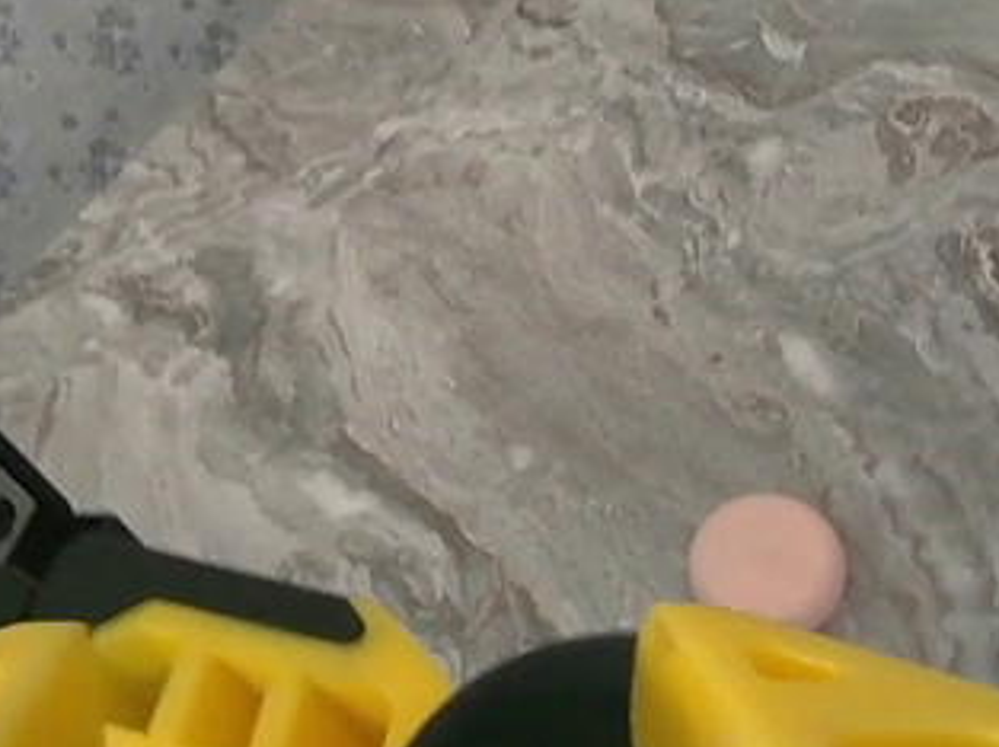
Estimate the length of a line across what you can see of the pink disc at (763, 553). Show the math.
Actual size ≈ 4.8 cm
Edge pixels: (695, 537), (847, 574)
Size in pixels = sqrt((847 - 695)^2 + (574 - 537)^2) = 156 px
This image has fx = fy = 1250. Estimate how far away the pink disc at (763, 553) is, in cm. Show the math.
Depth = focal length * actual size / size in pixels = 1250 * 4.8 / 156 = 38.5 cm
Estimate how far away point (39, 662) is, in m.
0.082
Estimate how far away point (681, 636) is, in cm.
8.5
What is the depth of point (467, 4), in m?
0.718
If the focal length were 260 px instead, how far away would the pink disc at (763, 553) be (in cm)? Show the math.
Depth = focal length * actual size / size in pixels = 260 * 4.8 / 156 = 8.0 cm
